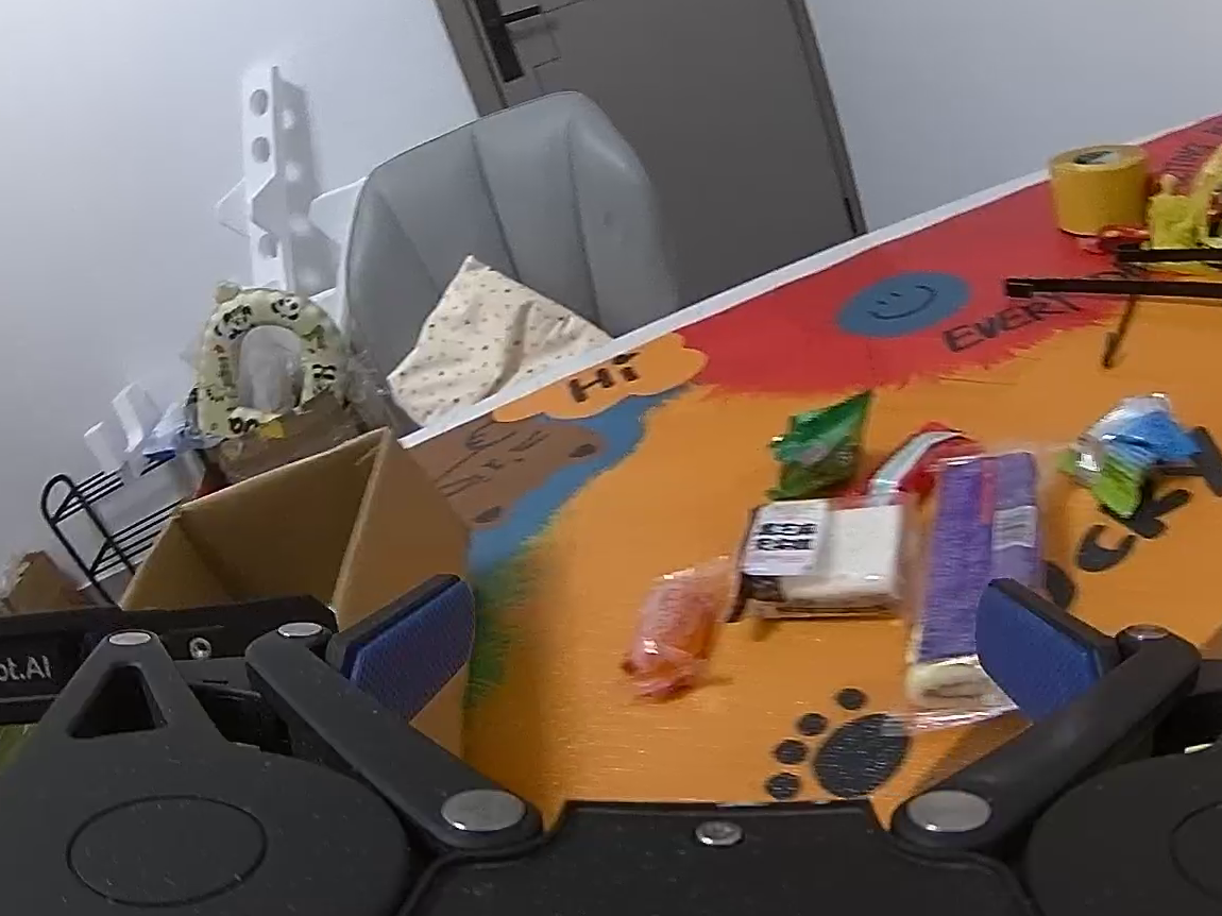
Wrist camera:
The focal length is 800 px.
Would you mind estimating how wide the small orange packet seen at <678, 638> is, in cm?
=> 3.3 centimeters.
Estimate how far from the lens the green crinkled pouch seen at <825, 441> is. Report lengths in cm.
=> 36.5 centimeters.
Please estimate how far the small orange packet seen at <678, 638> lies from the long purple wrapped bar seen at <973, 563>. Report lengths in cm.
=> 12.0 centimeters.
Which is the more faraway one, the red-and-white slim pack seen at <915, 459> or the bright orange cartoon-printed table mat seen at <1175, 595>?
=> The red-and-white slim pack.
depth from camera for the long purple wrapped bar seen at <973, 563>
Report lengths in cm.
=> 28.2 centimeters.
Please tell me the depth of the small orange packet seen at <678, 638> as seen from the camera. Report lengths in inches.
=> 12.2 inches.
